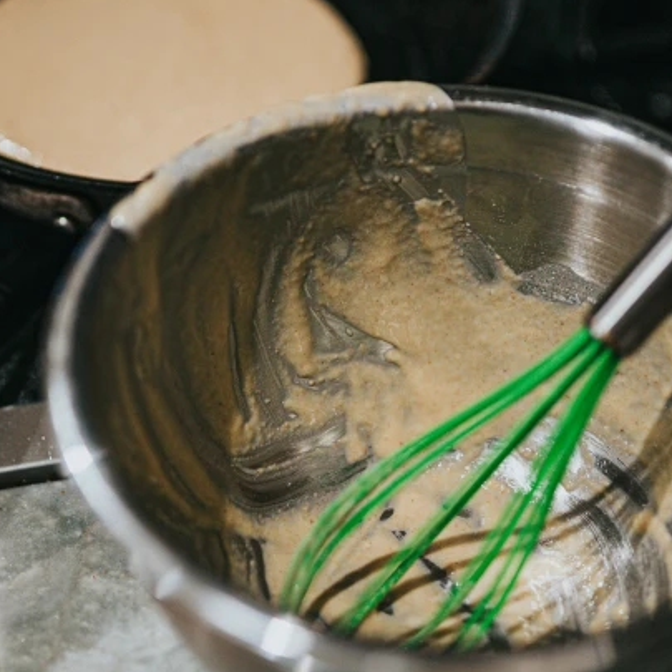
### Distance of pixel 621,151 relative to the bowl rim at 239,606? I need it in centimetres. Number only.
20.5

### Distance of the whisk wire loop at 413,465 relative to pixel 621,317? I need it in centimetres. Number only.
10.0

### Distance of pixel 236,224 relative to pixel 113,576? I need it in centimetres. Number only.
11.9

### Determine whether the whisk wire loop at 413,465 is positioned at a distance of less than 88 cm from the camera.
Yes

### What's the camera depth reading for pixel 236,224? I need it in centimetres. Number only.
62.7

